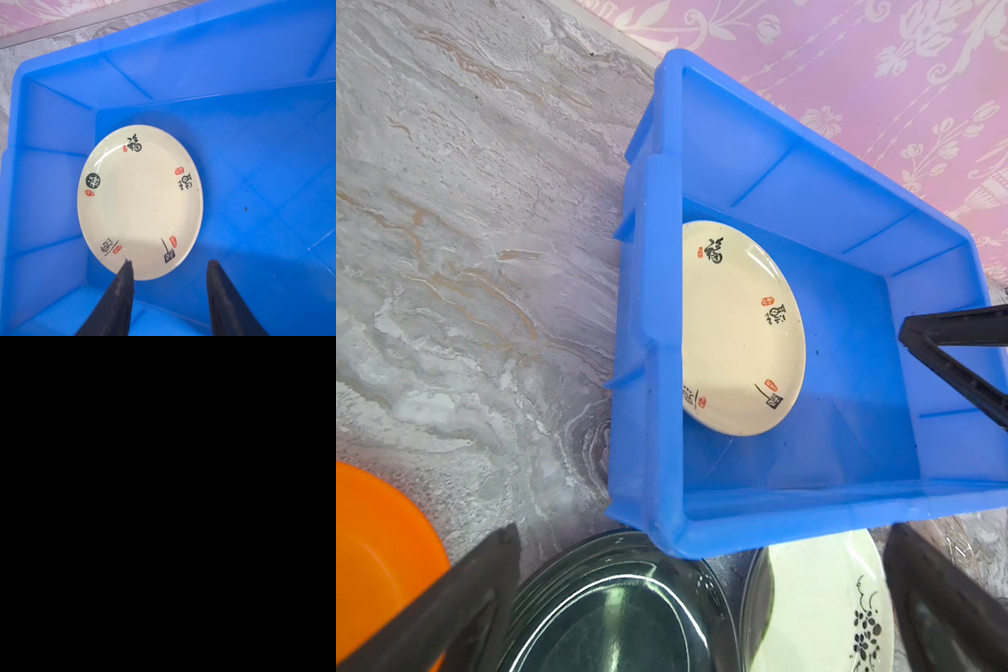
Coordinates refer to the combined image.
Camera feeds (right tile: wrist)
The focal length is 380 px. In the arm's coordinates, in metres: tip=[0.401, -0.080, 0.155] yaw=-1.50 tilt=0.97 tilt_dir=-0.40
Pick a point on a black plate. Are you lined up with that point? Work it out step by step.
Black plate: at (622, 616)
Spot straight below the gripper: (559, 511)
Offset right in the image ≈ 0.038 m
Offset up in the image ≈ -0.050 m
Image right, in the arm's axes = (cos(yaw), sin(yaw)) = (cos(-1.50), sin(-1.50)) = (0.071, -0.997)
Image up, in the arm's axes = (-sin(yaw), cos(yaw)) = (0.997, 0.071)
Move = offset right · image right + offset up · image up = 0.038 · (0.071, -0.997) + (-0.050) · (0.997, 0.071) = (-0.047, -0.041) m
New position = tip + move = (0.401, -0.080) + (-0.047, -0.041) = (0.354, -0.121) m
Distance to move = √((-0.047)² + (-0.041)²) = 0.062 m
Lined up (within 0.02 m)? 0.062 ≥ 0.02, so no
